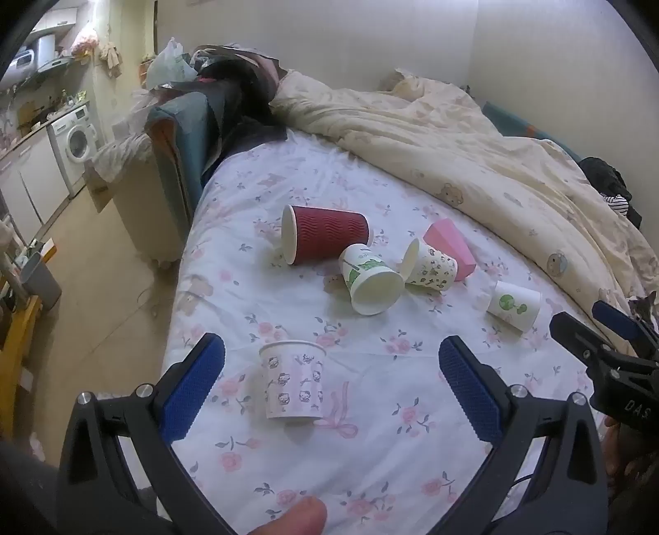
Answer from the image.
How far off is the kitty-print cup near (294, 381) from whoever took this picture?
By my estimate, the kitty-print cup near (294, 381) is 20.3 cm from the camera.
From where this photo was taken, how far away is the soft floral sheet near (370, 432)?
The range from the camera to the soft floral sheet near (370, 432) is 22.0 cm.
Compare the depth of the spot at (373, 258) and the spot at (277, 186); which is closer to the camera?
Comparing the spot at (373, 258) and the spot at (277, 186), the smaller distance from the camera belongs to the spot at (373, 258).
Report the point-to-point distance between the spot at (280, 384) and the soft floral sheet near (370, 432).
The estimated distance from the soft floral sheet near (370, 432) to the spot at (280, 384) is 11.2 cm.
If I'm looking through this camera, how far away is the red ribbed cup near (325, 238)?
From the lens, the red ribbed cup near (325, 238) is about 34.9 cm away.
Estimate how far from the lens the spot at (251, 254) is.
The spot at (251, 254) lies at roughly 37.5 cm from the camera.
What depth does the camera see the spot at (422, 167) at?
From where the picture was taken, the spot at (422, 167) is about 54.3 cm away.
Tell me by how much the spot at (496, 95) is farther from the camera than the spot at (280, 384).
Along the viewing axis, the spot at (496, 95) lies beyond the spot at (280, 384) by 87.8 cm.
